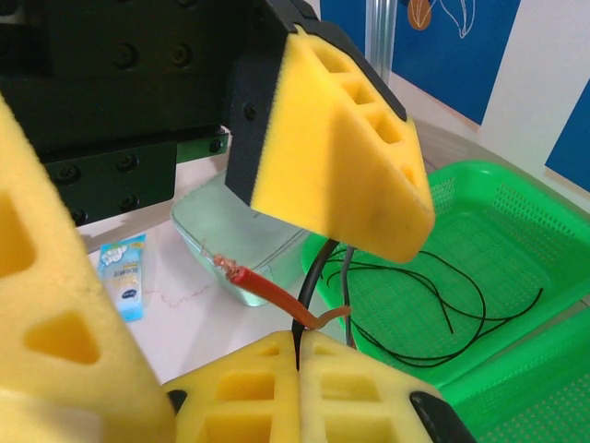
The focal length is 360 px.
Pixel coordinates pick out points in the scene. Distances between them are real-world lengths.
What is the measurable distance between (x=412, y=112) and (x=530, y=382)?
21.36 inches

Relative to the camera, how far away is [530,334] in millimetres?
421

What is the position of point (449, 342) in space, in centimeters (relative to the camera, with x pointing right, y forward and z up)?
(21.8, 50.2, -16.9)

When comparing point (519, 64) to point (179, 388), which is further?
point (519, 64)

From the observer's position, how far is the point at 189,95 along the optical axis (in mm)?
109

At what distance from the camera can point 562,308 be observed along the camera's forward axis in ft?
1.382

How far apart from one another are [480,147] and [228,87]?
63.4cm

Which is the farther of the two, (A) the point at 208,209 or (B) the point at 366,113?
(A) the point at 208,209

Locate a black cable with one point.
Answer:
(306, 286)

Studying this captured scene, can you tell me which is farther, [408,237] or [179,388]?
[408,237]

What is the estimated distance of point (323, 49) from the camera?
0.098 m

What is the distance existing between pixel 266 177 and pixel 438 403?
79 mm

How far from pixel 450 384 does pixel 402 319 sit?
0.507ft

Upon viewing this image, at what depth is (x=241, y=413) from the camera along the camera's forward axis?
0.059 metres

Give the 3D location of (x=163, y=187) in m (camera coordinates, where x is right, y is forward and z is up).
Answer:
(-0.044, 0.123, 0.011)

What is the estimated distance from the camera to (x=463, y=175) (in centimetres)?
60.7

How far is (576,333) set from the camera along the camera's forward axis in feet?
1.343

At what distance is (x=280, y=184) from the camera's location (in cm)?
11.3
